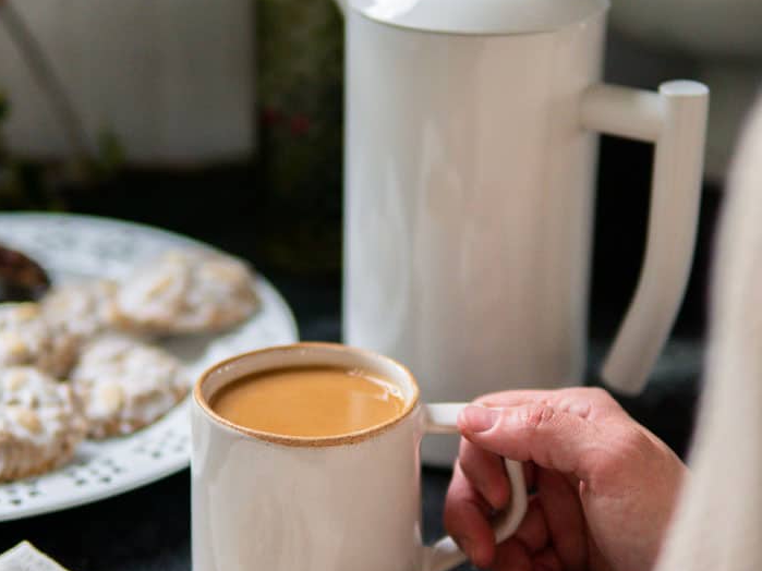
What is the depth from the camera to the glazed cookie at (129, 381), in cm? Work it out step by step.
Edge pixels: (69, 384), (190, 384)
Actual span across the view ≈ 8.0 cm
Span in pixels = 190 - 69 = 121 px
Focal length ≈ 1430 px
Depth = focal length * actual span / span in pixels = 1430 * 8.0 / 121 = 94.5 cm
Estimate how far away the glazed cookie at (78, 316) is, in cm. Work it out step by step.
Edge pixels: (40, 304), (114, 304)
Actual span across the view ≈ 5.4 cm
Span in pixels = 114 - 40 = 74 px
Depth = focal length * actual span / span in pixels = 1430 * 5.4 / 74 = 104.4 cm
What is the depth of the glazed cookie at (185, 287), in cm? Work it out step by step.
Edge pixels: (113, 303), (259, 297)
Actual span across the view ≈ 10.5 cm
Span in pixels = sqrt((259 - 113)^2 + (303 - 297)^2) = 146 px
Depth = focal length * actual span / span in pixels = 1430 * 10.5 / 146 = 102.8 cm
